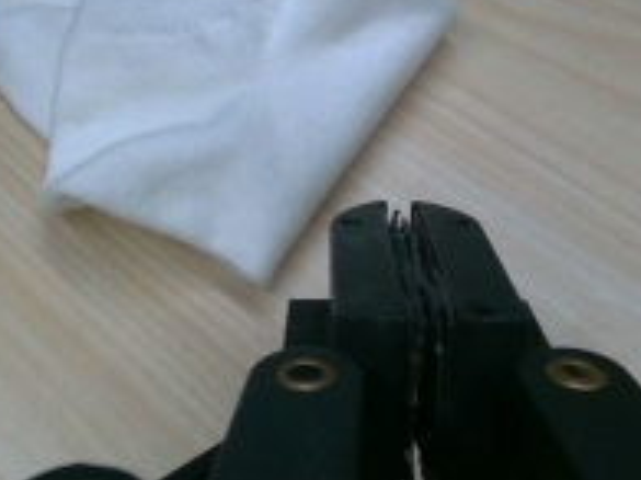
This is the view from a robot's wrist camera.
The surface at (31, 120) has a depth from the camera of 16.2 centimeters.
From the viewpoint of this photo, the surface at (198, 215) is 14.0 centimeters away.
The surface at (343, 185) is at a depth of 15.5 centimeters.
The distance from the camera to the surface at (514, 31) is 17.4 centimeters.
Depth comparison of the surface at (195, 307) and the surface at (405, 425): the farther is the surface at (195, 307).
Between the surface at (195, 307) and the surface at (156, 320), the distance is 0.8 centimeters.
